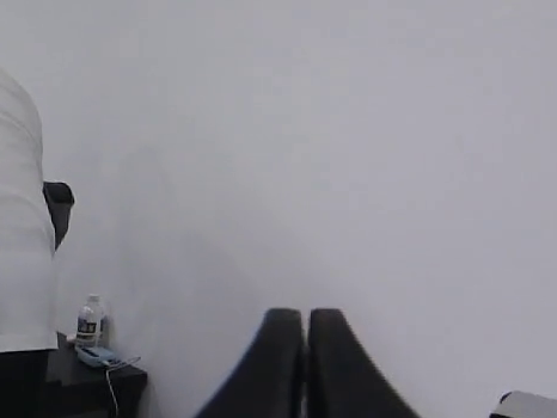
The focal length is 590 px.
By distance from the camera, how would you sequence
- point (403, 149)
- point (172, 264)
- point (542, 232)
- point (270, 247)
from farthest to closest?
1. point (172, 264)
2. point (270, 247)
3. point (403, 149)
4. point (542, 232)

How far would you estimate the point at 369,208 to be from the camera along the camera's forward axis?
1002 mm

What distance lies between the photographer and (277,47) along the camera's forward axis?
118.4cm

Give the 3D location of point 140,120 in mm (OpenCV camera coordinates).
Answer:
(-353, -229, 1514)

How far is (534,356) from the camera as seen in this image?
80.4 centimetres

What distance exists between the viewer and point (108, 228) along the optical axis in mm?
1602

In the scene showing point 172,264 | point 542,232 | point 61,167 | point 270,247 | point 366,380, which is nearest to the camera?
point 366,380

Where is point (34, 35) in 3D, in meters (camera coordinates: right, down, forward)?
(-0.803, -0.573, 1.956)

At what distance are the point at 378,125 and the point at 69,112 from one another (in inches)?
43.51

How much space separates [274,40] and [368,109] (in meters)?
0.30

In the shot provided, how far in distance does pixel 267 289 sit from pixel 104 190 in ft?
2.19

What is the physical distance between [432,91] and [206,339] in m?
0.71

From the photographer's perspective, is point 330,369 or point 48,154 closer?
point 330,369

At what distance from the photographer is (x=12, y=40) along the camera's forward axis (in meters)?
2.08

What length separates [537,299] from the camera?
2.633 ft

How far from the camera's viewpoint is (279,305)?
1143 millimetres

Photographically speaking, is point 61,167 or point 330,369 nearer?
point 330,369

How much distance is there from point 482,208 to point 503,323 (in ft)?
0.54

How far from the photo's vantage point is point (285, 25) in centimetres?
117.2

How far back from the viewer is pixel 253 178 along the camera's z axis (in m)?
1.21

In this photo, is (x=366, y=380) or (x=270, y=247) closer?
(x=366, y=380)

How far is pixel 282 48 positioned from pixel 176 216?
0.47 m

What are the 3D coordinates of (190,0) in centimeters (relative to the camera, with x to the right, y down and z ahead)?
(-21.0, -49.9, 140.2)
